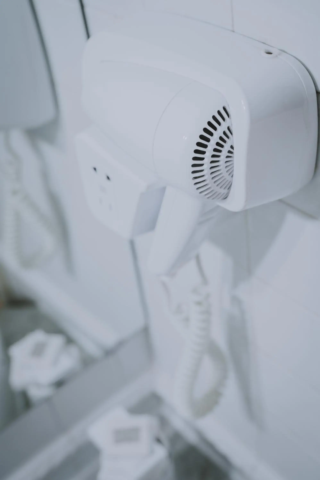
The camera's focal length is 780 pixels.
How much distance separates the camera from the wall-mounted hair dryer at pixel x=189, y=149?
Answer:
around 62.1cm
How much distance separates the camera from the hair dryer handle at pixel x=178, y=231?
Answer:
around 72.8cm
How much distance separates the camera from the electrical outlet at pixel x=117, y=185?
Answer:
around 74.9cm
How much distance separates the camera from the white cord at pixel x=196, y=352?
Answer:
around 87.4cm
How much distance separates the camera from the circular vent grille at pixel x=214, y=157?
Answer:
around 63.1cm
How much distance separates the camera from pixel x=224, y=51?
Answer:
around 64.5cm
